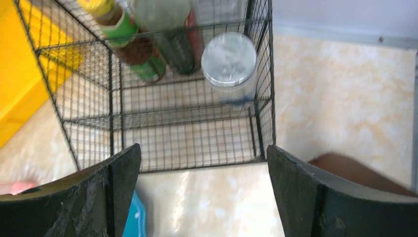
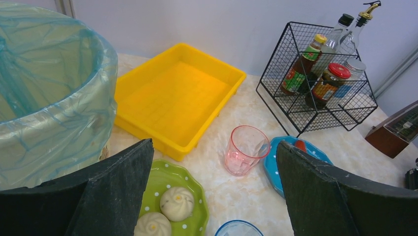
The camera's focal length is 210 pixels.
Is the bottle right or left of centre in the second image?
right

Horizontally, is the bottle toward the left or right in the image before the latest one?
left

